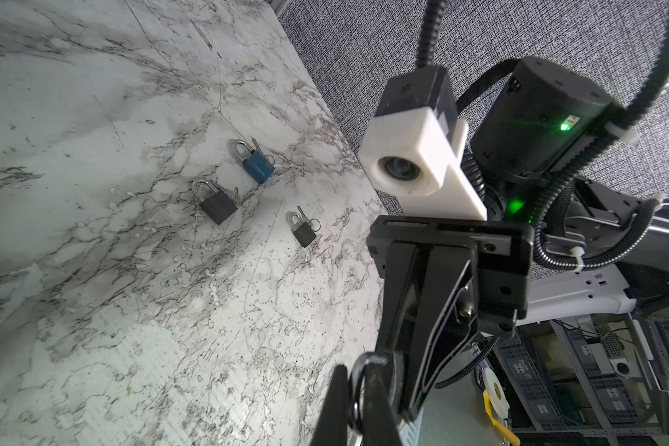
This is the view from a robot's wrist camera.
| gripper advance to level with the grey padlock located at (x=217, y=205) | 21.2 centimetres. |
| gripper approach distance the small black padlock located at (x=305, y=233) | 29.1 centimetres. |
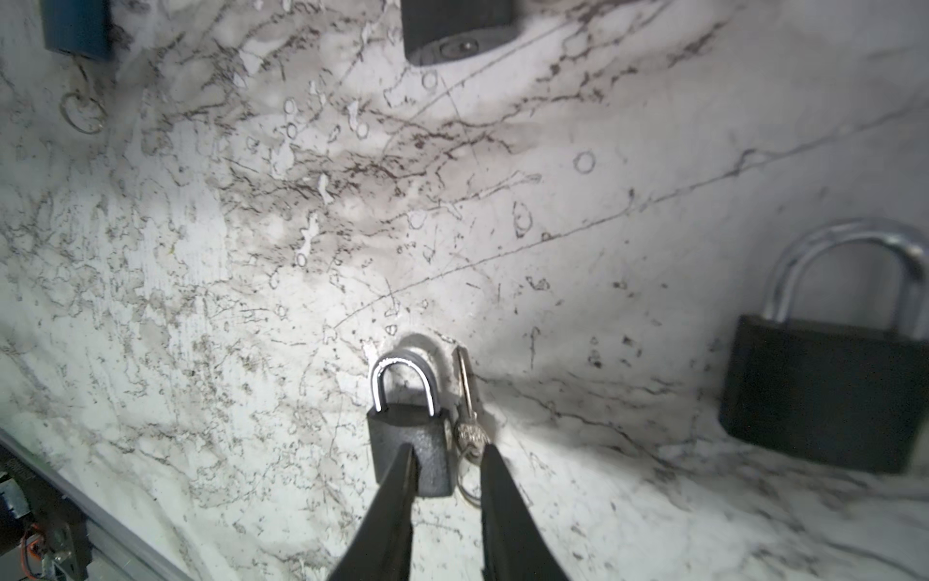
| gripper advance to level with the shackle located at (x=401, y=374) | 3.6 centimetres. |
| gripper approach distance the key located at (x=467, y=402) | 2.3 centimetres. |
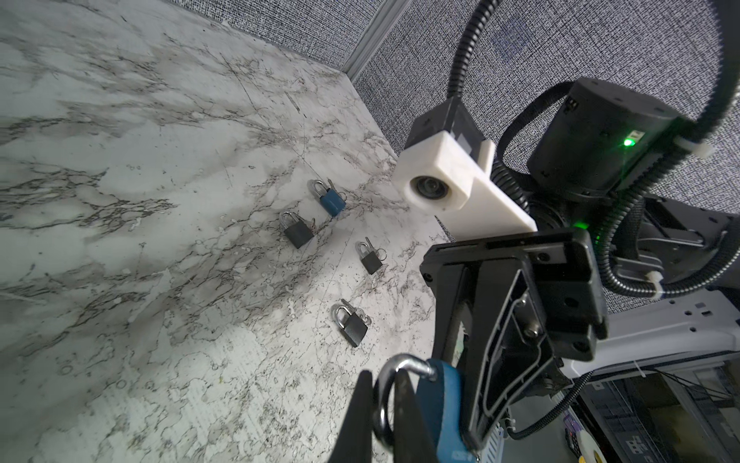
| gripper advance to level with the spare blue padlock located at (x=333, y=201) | 33.7 centimetres. |
